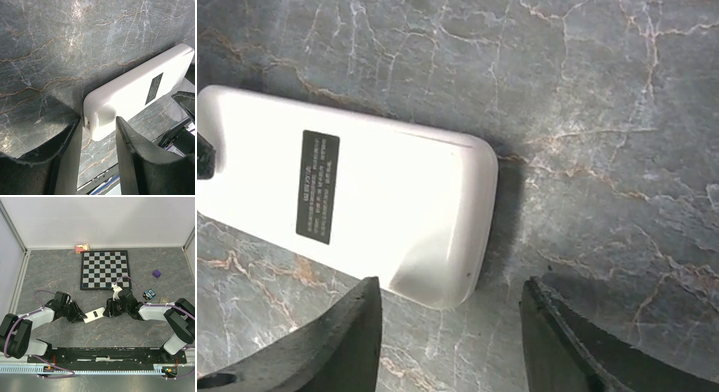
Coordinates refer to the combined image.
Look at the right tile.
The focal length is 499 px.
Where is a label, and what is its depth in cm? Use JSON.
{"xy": [318, 185], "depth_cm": 16.8}
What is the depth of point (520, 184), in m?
0.151
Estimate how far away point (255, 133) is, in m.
0.181
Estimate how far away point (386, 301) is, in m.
0.183
